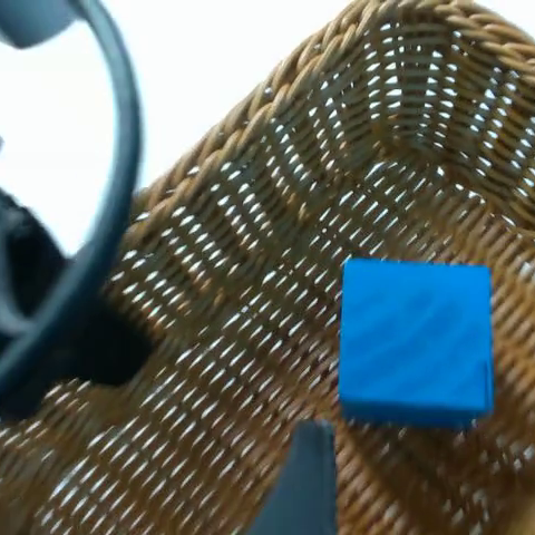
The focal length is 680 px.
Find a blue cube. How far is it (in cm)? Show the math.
Pixel: (416, 320)
Edge pixels: (340, 341), (490, 346)
Apparent size = √((490 − 340)² + (346 − 341)²) = 150 px
Physical size ≈ 5.4 cm
Depth = focal length × physical size ÷ apparent size = 680 × 5.4 ÷ 150 = 24.5 cm
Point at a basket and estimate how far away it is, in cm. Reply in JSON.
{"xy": [418, 133], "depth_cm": 37.2}
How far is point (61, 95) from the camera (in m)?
0.52
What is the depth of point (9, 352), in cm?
17.3
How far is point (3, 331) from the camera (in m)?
0.17
